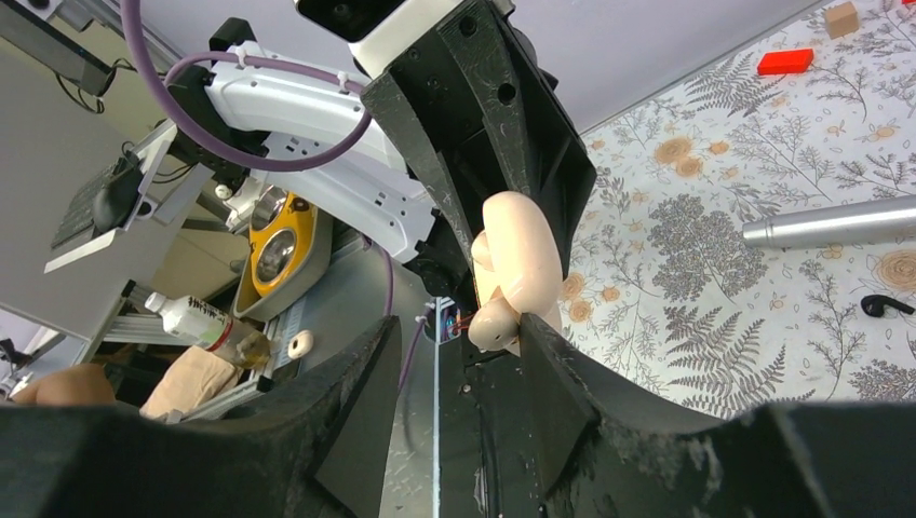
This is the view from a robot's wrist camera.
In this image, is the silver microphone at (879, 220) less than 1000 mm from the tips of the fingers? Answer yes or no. Yes
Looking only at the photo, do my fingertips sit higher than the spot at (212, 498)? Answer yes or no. Yes
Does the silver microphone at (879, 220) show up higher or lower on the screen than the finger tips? Higher
